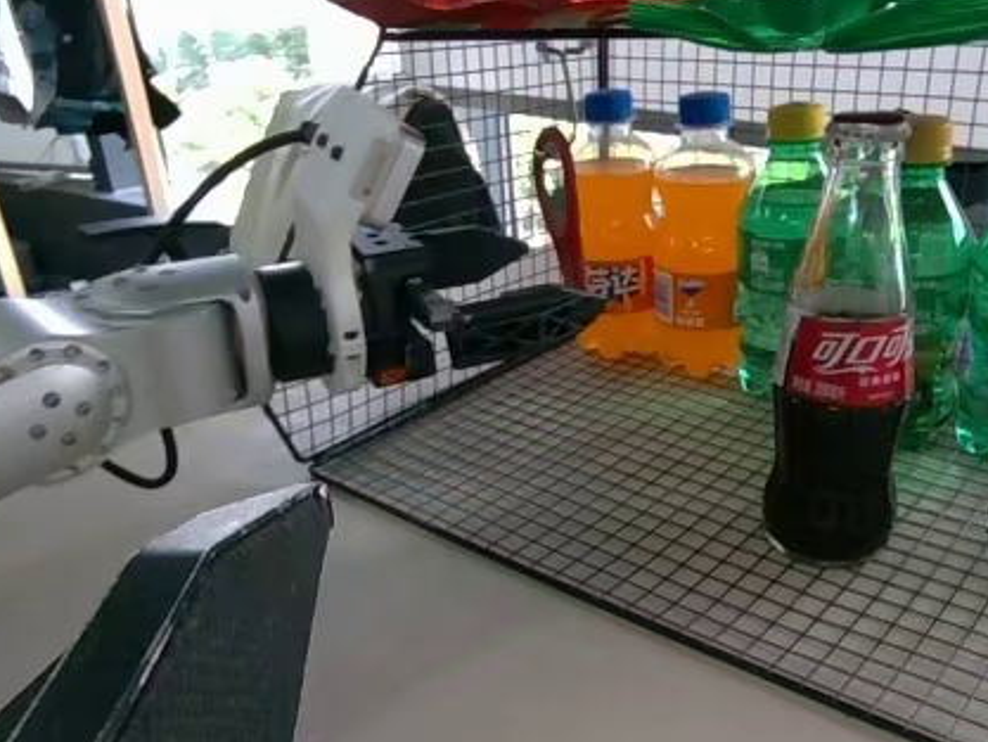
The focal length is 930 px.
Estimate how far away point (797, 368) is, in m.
0.355
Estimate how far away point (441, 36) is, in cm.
41.6
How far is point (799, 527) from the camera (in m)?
0.374
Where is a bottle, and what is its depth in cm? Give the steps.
Location: (847, 342)
Endpoints: (828, 561), (866, 115)
Size in the image = √((866 − 828)² + (561 − 115)²) = 448 px
Real size ≈ 17.0 cm
Distance from the camera = focal length × real size / size in the image = 930 × 17.0 / 448 = 35.3 cm
